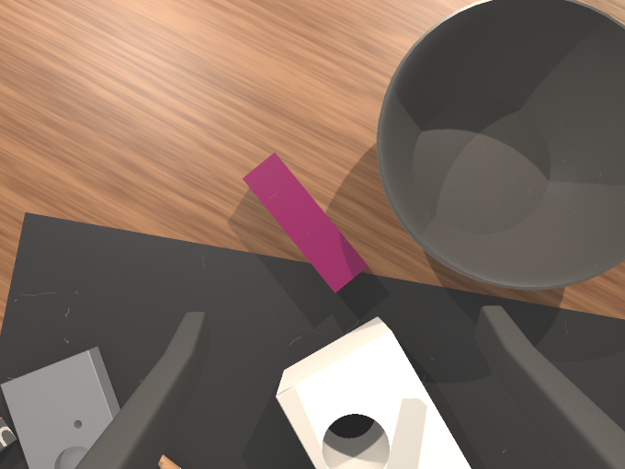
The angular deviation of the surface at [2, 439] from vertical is 0 degrees.
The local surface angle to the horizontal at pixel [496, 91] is 45 degrees.
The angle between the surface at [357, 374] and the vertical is 90 degrees.
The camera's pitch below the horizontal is 87 degrees.
